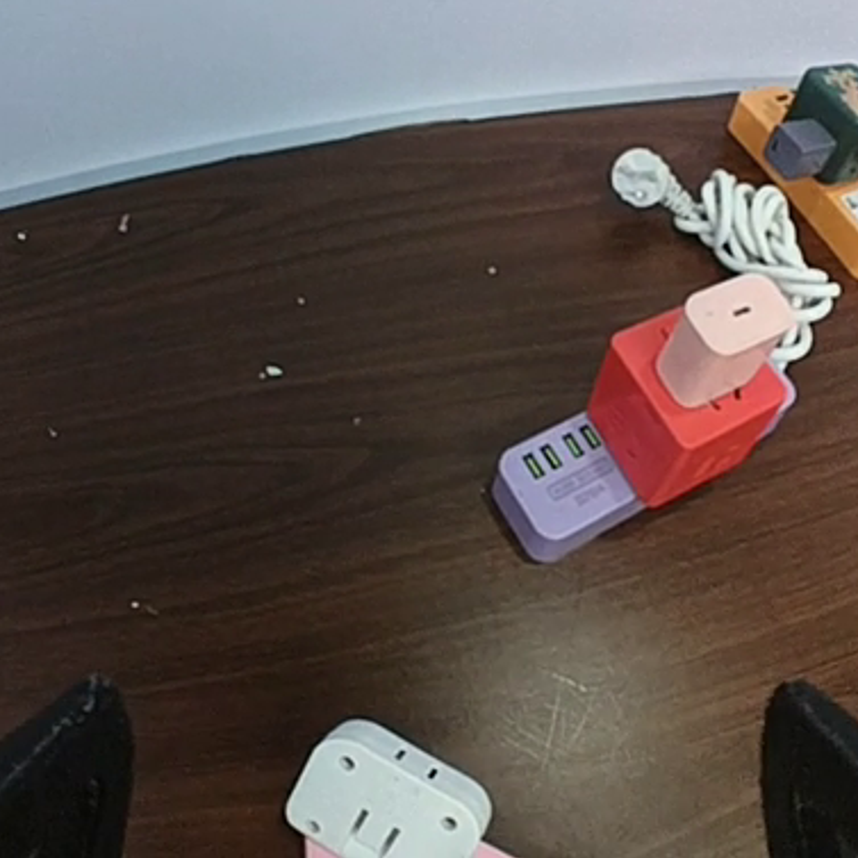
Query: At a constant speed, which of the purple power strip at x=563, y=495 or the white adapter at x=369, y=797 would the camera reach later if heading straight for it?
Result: The purple power strip
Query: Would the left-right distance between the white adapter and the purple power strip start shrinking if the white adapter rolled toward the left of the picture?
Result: No
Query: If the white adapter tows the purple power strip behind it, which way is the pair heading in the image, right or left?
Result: Left
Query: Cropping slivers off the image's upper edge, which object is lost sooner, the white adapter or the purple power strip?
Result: The purple power strip
